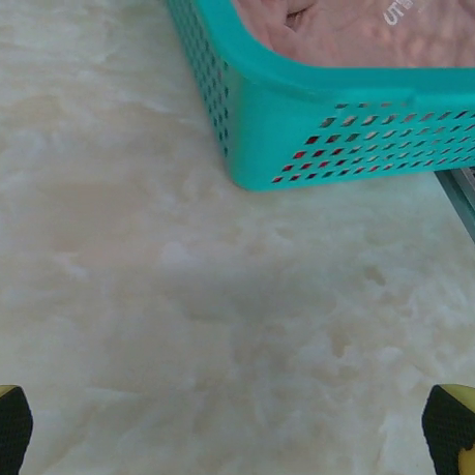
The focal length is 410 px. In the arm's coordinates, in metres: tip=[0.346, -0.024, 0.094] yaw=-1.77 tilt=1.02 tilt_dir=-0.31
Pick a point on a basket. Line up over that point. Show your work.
Basket: at (361, 124)
Where the gripper would land: (191, 448)
Offset right in the picture ≈ 0.062 m
Offset up in the picture ≈ 0.122 m
Picture right, in the arm's axes = (cos(yaw), sin(yaw)) = (cos(-1.77), sin(-1.77)) = (-0.198, -0.980)
Picture up, in the arm's axes = (-sin(yaw), cos(yaw)) = (0.980, -0.198)
Move = offset right × picture right + offset up × picture up = 0.062 × (-0.198, -0.980) + 0.122 × (0.980, -0.198) = (0.107, -0.085) m
Goal = tip + move = (0.346, -0.024) + (0.107, -0.085) = (0.453, -0.109) m
Length of the move = √(0.107² + (-0.085)²) = 0.137 m
Lined up before the move (within 0.02 m)? 0.137 ≥ 0.02, so no
